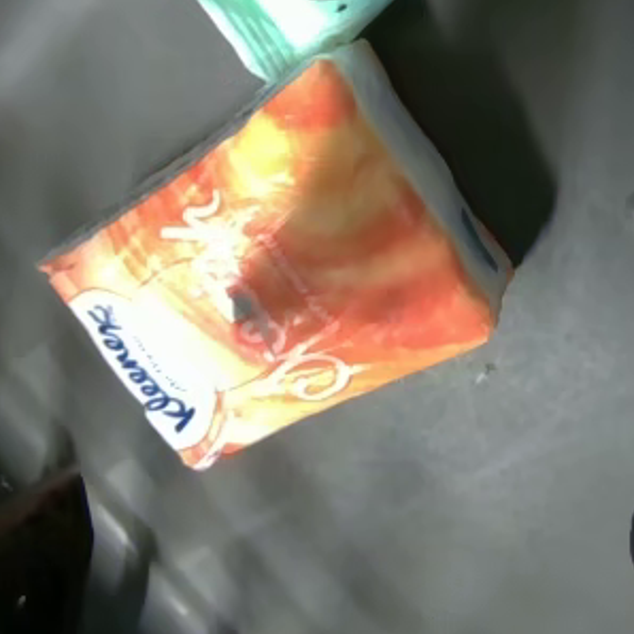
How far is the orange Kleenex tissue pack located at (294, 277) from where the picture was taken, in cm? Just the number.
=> 11.0
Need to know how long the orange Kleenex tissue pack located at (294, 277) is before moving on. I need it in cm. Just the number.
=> 7.3
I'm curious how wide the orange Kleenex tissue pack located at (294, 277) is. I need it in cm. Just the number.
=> 4.8
